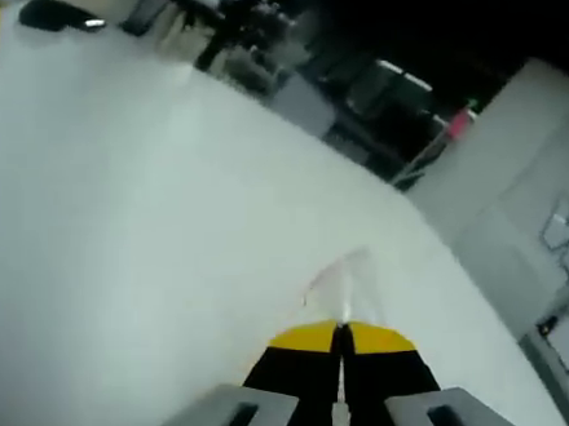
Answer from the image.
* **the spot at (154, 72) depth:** 0.381 m
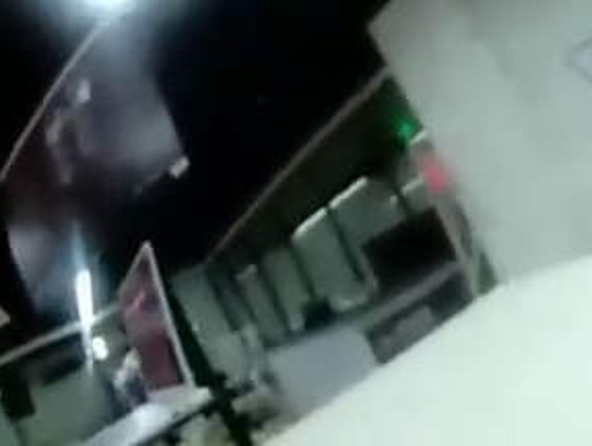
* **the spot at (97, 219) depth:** 0.770 m
